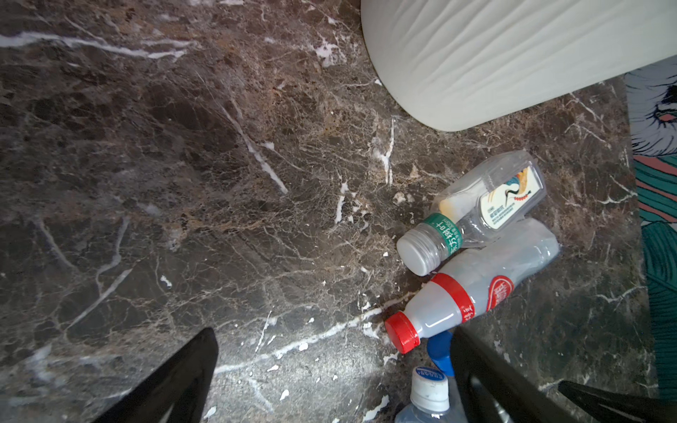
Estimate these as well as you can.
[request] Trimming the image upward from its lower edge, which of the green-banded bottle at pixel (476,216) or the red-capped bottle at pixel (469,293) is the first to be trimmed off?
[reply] the red-capped bottle
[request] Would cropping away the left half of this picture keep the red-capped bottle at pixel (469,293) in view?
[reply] yes
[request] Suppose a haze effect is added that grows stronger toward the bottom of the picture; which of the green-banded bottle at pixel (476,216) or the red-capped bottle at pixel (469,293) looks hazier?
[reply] the red-capped bottle
